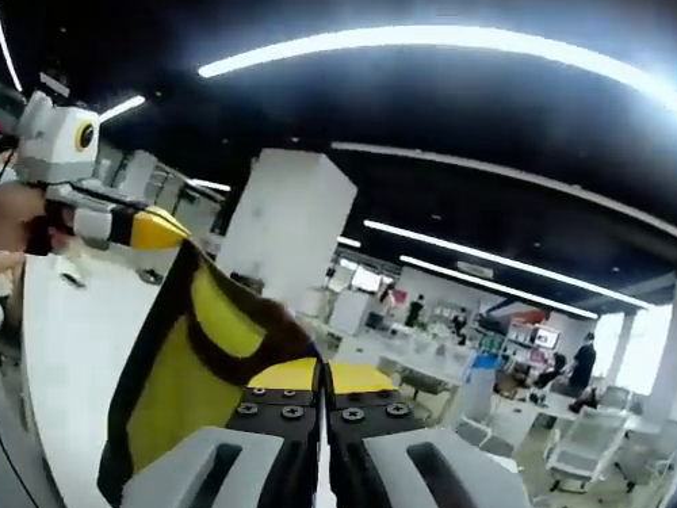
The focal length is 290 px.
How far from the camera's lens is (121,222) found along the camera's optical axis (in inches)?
6.81

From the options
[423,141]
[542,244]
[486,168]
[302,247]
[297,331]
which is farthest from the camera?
[542,244]

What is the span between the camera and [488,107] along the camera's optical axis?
2028 mm

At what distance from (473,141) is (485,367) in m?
2.127

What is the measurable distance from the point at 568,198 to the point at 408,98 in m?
2.226

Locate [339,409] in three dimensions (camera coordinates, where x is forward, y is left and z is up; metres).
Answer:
(0.078, -0.001, -0.047)

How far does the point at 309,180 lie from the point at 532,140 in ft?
8.336

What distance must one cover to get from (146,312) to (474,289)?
6.269m

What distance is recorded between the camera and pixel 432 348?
2.378 meters

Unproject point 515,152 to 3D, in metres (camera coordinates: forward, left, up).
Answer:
(2.405, -1.830, 0.998)

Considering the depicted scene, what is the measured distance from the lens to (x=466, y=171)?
293.2 cm

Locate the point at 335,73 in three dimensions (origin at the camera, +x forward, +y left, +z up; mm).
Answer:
(2239, 13, 1629)

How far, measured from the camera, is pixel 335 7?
151.3 cm

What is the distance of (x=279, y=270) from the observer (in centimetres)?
317.3

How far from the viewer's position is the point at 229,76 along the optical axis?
2.555 meters

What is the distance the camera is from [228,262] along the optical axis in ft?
11.172

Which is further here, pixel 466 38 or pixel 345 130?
pixel 345 130

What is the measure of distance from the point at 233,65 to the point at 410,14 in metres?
1.528

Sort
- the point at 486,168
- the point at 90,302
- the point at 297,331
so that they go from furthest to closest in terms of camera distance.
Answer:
the point at 486,168, the point at 90,302, the point at 297,331

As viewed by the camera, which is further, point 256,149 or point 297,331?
point 256,149

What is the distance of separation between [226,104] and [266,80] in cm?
89.1

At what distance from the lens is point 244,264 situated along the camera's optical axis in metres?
3.309

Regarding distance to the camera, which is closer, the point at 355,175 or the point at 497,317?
the point at 355,175
